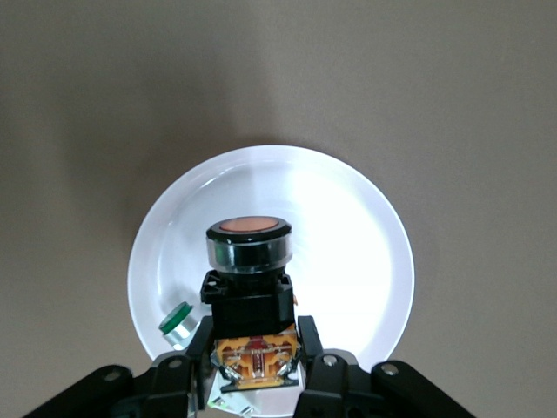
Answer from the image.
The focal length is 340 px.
the depth at the plate @ (366, 261)? In mm, please. Answer: Maybe 231 millimeters.
the depth at the surface at (468, 176)? In mm, please. Answer: Maybe 231 millimeters.
the depth at the surface at (3, 279)? In mm, please. Answer: Maybe 224 millimeters.
the depth at the surface at (159, 291)? In mm, please. Answer: Maybe 226 millimeters.
the depth at the orange switch @ (249, 261)? In mm, please. Answer: Maybe 123 millimeters.
